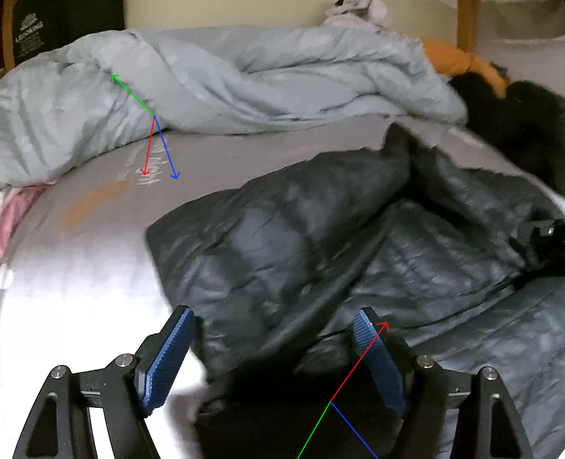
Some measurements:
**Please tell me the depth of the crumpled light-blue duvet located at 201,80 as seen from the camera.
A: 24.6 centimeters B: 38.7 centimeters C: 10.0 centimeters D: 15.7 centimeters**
B

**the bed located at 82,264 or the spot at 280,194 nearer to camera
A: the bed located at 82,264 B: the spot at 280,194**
B

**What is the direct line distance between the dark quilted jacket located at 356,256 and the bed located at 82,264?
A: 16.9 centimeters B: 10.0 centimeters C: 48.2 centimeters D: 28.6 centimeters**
D

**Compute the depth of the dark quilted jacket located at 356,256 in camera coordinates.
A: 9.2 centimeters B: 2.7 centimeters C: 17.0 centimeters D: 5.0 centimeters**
C

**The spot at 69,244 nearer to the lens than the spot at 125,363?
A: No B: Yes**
A

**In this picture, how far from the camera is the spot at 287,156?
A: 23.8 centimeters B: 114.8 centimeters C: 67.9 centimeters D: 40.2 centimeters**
D

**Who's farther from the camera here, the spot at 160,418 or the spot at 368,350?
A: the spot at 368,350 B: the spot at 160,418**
B

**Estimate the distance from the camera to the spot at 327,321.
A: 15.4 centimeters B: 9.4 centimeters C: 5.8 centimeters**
A

